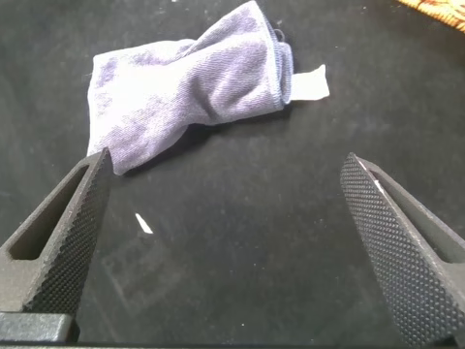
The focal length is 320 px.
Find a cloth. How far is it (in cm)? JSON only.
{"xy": [185, 82], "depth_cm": 23.1}
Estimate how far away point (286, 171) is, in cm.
23.0
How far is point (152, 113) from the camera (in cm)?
23.7
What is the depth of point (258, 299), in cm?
20.5
